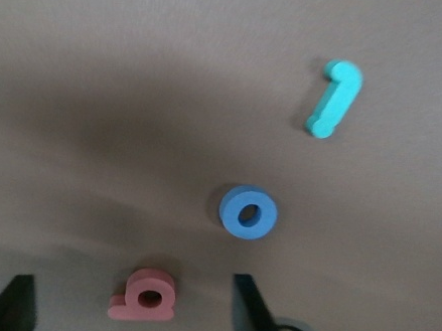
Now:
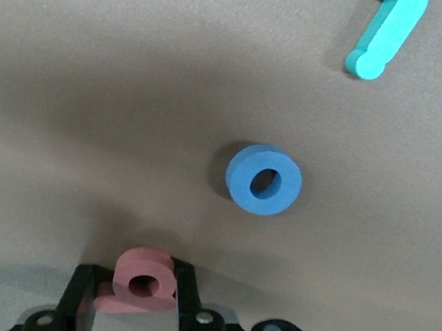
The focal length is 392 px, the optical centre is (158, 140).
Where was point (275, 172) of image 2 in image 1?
[256, 207]
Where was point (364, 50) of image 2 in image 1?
[318, 117]
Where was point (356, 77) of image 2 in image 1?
[314, 136]
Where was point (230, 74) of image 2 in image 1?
[221, 133]
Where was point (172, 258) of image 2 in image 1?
[173, 277]
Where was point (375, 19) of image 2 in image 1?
[324, 95]
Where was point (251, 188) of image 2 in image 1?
[238, 219]
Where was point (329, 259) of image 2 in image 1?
[300, 273]
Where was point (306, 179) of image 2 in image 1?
[280, 211]
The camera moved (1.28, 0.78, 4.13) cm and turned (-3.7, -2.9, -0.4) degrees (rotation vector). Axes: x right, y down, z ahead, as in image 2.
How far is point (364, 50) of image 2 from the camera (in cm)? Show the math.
Match in image 1: (318, 117)
Lens distortion: small
Corrected for the turn = (318, 117) rotated by (3.7, 2.9, 0.4) degrees = (343, 92)
Shift in y = 92 − 50 = 42 px
Pixels from centre = 92 − 140 = -48 px
Depth = (focal length × move down − pixels from centre × move ahead) ÷ shift = (392 × 0.78 − (-48) × 4.13) ÷ 42 = (305.76 − (-198.24)) ÷ 42 = 504 ÷ 42 = 12.0 cm
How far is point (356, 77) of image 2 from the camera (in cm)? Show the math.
Match in image 1: (314, 136)
Lens distortion: small
Corrected for the turn = (314, 136) rotated by (3.7, 2.9, 0.4) degrees = (338, 111)
Shift in y = 111 − 77 = 34 px
Pixels from centre = 111 − 140 = -29 px
Depth = (focal length × move down − pixels from centre × move ahead) ÷ shift = (392 × 0.78 − (-29) × 4.13) ÷ 34 = (305.76 − (-119.77)) ÷ 34 = 425.53 ÷ 34 = 12.5 cm
